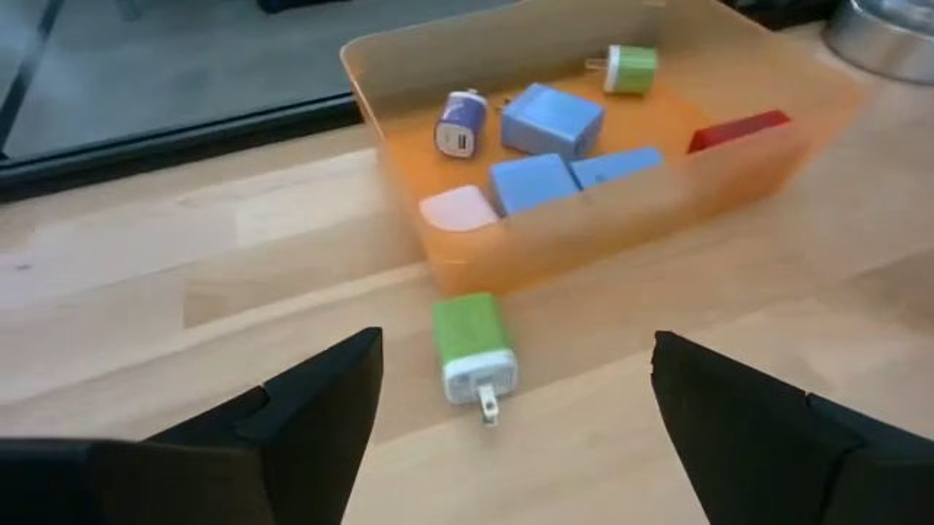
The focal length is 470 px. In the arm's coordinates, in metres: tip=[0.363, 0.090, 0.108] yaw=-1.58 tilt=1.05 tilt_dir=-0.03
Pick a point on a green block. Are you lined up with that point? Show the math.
Green block: at (473, 340)
Going straight down, the gripper lands at: (488, 489)
Error right in the image ≈ -0.007 m
Error up in the image ≈ 0.052 m
Image right, in the arm's axes = (cos(yaw), sin(yaw)) = (cos(-1.58), sin(-1.58)) = (-0.009, -1.000)
Image up, in the arm's axes = (-sin(yaw), cos(yaw)) = (1.000, -0.009)
Move = error right * image right + error up * image up = -0.007 * (-0.009, -1.000) + 0.052 * (1.000, -0.009) = (0.052, 0.007) m
New position = tip + move = (0.363, 0.090) + (0.052, 0.007) = (0.415, 0.097) m
Distance to move = sqrt(0.052^2 + 0.007^2) = 0.052 m
Lined up (within 0.02 m)? 0.052 >= 0.02, so no
